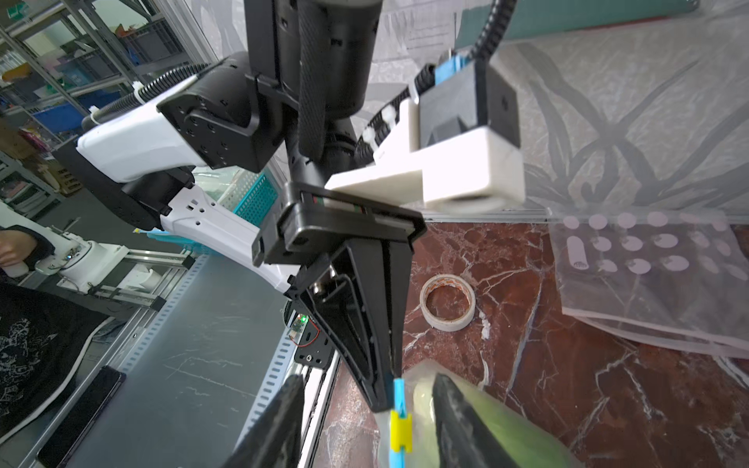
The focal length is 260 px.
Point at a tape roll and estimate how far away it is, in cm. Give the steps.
Position in the image: (443, 280)
Edge pixels: (447, 274), (447, 331)
Size in pixels = 331 - 274 = 57 px
True size: about 9.7 cm
Depth = focal length * true size / size in pixels = 260 * 9.7 / 57 = 44.2 cm
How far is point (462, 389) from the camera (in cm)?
28.7
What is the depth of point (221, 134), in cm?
18.9
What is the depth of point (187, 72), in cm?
23.8
